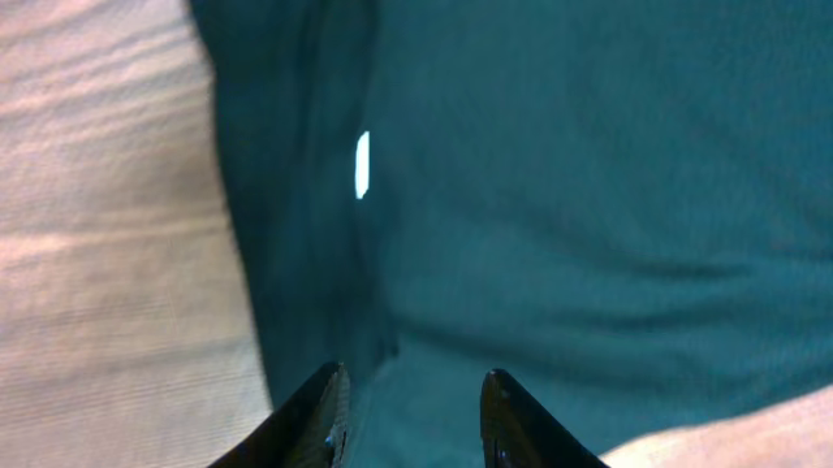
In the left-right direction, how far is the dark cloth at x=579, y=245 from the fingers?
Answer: right by 90 mm
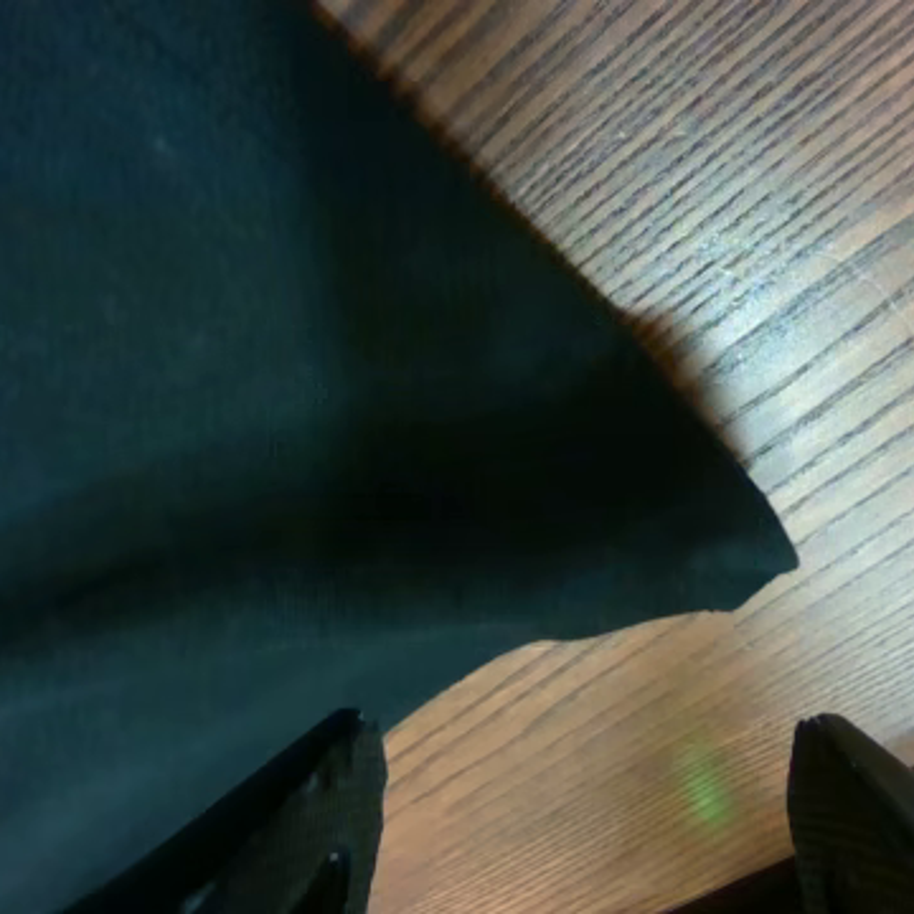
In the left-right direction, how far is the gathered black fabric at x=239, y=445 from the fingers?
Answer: left by 64 mm
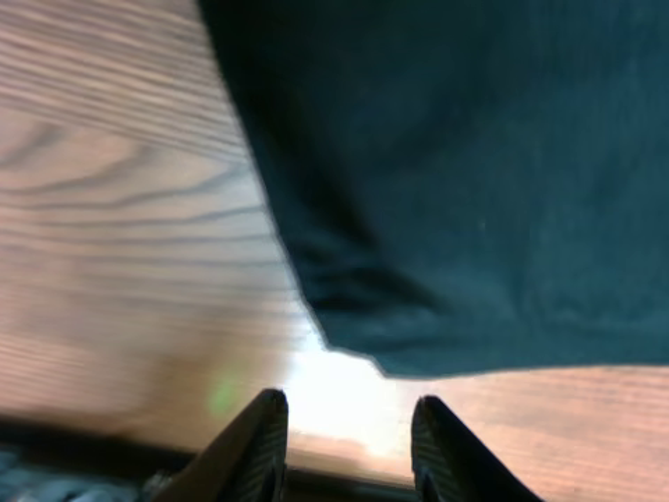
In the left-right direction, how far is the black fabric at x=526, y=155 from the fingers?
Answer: right by 55 mm
